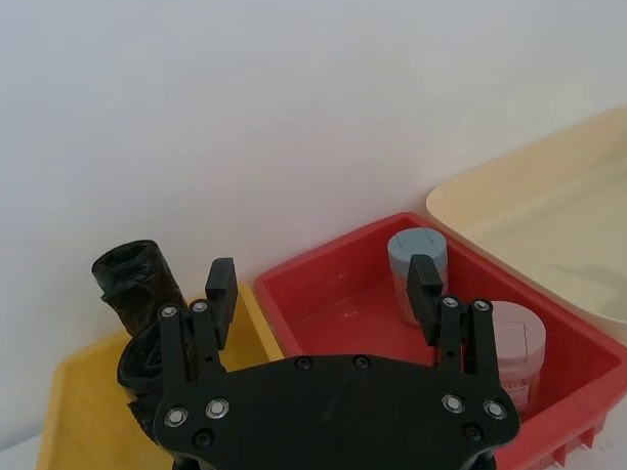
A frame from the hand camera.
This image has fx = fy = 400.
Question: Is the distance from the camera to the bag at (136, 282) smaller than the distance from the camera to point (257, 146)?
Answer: yes

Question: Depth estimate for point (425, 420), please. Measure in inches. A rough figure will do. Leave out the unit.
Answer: 4

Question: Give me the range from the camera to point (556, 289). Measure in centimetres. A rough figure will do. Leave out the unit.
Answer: 40

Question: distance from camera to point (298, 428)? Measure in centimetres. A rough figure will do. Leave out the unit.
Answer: 10

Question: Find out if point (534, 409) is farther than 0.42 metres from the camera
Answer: no

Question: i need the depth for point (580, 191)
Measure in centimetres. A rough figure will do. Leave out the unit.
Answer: 53

